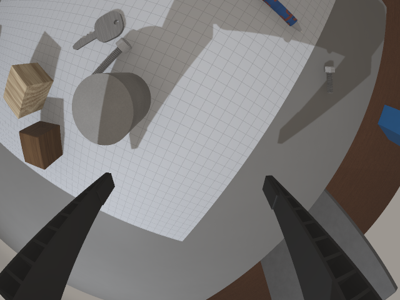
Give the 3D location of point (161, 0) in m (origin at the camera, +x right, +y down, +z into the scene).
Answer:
(-0.027, -0.105, 0.084)

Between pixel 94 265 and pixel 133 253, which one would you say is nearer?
pixel 133 253

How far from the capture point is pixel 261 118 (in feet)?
0.410

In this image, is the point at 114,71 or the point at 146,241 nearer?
the point at 114,71

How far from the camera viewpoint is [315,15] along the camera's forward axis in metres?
0.086

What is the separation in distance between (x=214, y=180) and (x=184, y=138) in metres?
0.048

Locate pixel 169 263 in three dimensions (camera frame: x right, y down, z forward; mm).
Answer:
(-47, 174, 216)

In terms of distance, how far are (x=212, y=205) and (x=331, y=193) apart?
187.5 centimetres

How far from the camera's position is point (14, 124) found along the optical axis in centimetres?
11.0

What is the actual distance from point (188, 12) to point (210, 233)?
21.6 cm

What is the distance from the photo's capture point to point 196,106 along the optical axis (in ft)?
0.392

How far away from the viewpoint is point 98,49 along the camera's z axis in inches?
3.76

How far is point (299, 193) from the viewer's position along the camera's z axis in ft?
0.540

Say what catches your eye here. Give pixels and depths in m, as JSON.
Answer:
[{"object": "bolt", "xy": [114, 54], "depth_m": 0.092}, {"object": "key", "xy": [104, 29], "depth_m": 0.087}, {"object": "cube", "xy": [41, 144], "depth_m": 0.096}, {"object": "cylinder", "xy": [110, 106], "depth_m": 0.078}]

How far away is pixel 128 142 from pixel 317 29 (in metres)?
0.188

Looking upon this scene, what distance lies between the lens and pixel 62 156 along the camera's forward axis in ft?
0.433

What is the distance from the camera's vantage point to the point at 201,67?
0.354ft

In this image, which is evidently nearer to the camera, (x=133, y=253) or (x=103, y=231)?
(x=103, y=231)
